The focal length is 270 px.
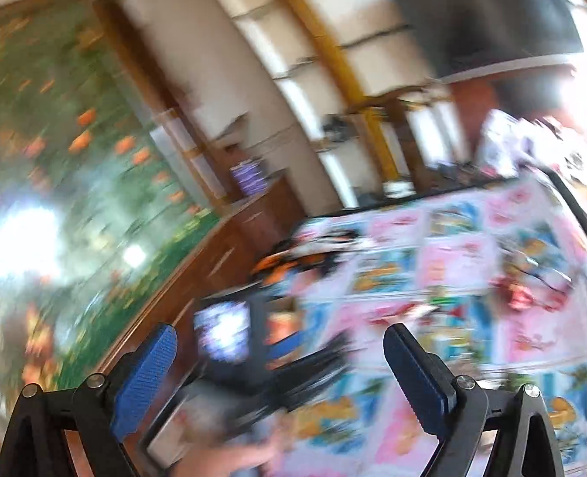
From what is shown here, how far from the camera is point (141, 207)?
119.9 cm

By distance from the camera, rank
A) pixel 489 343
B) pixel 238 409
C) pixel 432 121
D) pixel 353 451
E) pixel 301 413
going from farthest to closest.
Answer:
pixel 432 121 → pixel 301 413 → pixel 489 343 → pixel 353 451 → pixel 238 409

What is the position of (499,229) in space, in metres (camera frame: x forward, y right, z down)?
(0.411, 0.406, -0.022)

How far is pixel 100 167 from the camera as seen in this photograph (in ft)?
3.31

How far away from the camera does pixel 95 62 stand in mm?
966

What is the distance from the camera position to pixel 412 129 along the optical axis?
102.5 centimetres

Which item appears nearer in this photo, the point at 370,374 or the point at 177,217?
the point at 370,374

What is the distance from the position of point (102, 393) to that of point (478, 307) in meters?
0.43

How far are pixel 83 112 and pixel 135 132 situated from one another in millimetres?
340

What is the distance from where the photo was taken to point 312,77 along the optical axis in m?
1.43

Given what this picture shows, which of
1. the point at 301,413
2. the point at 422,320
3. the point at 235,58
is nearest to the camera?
the point at 301,413

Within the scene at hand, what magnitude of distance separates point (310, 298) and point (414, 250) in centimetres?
23.6

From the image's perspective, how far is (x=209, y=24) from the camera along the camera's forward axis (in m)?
1.41

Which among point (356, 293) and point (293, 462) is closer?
point (293, 462)

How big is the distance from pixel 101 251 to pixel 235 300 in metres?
1.12

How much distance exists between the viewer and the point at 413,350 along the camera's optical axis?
8.4 cm

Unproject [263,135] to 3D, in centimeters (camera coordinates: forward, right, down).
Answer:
(186.4, -21.6, -75.6)

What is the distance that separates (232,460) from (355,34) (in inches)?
68.70

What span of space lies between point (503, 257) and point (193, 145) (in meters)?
1.57

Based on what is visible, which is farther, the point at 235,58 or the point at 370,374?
the point at 235,58

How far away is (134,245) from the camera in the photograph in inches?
44.52

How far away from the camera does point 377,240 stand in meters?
0.59

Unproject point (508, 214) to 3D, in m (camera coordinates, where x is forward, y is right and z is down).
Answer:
(0.424, 0.448, -0.054)
